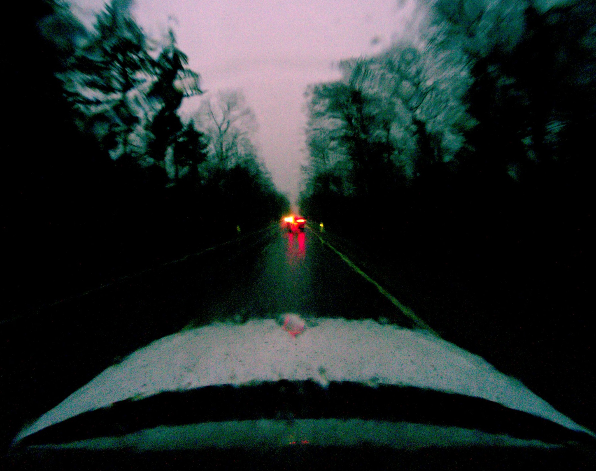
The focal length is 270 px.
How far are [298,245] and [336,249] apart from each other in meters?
17.1

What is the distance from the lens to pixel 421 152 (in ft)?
63.8

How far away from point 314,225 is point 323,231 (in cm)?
108

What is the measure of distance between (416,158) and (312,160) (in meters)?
16.8

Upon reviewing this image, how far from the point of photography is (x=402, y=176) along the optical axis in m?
22.8

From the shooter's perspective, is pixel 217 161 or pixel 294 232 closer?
pixel 294 232

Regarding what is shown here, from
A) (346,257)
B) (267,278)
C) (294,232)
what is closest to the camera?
(267,278)

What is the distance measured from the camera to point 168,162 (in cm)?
2399

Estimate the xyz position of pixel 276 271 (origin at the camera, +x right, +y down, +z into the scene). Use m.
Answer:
(-0.60, 0.99, 7.82)

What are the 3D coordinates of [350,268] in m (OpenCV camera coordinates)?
(1.58, 0.98, 8.29)

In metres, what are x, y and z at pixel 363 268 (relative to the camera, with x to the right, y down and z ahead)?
(1.92, 0.97, 8.13)

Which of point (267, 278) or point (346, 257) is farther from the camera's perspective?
point (346, 257)

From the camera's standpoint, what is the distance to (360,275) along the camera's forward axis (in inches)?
295

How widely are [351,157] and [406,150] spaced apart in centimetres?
1613

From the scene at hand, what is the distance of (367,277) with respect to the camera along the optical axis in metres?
7.05

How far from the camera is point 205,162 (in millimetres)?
31653

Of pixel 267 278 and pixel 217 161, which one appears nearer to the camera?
pixel 267 278

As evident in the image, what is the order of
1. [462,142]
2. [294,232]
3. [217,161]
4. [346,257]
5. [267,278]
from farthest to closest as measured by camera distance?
[217,161], [294,232], [462,142], [346,257], [267,278]

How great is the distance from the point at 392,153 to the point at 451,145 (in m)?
9.24

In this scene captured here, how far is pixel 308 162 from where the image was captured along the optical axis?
115ft

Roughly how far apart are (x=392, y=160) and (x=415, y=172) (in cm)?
417

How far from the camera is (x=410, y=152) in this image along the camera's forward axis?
770 inches

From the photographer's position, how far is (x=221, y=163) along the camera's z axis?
42.2 meters
